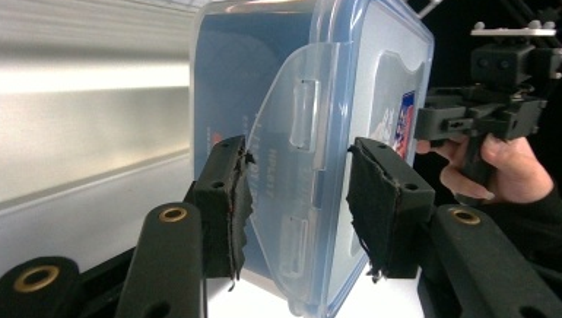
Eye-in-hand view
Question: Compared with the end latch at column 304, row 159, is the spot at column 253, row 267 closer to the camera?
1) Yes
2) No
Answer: 2

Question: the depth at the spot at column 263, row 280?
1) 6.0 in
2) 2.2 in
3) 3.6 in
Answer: 1

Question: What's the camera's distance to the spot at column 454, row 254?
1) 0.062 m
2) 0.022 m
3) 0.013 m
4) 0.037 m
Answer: 1

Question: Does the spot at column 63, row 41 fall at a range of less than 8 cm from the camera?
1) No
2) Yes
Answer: 1

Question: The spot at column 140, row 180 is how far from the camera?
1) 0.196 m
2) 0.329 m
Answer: 1

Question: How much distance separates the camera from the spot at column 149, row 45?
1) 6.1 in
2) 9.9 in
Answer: 2

